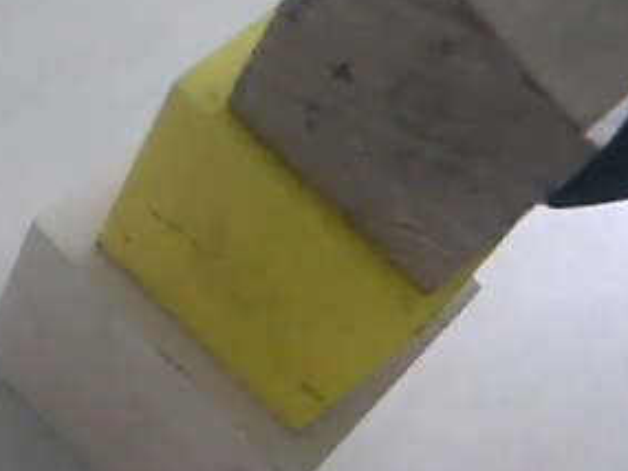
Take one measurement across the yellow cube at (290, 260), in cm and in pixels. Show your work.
Physical size: about 6.1 cm
Edge pixels: (161, 110), (380, 366)
Size in the image = sqrt((380 - 161)^2 + (366 - 110)^2) = 337 px
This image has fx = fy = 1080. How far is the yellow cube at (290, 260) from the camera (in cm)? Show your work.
Distance = focal length * physical size / size in the image = 1080 * 6.1 / 337 = 19.5 cm
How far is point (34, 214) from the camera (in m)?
0.315
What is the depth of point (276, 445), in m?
0.236
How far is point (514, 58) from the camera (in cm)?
14.8
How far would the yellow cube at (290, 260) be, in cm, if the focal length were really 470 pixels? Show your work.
Distance = focal length * physical size / size in the image = 470 * 6.1 / 337 = 8.5 cm
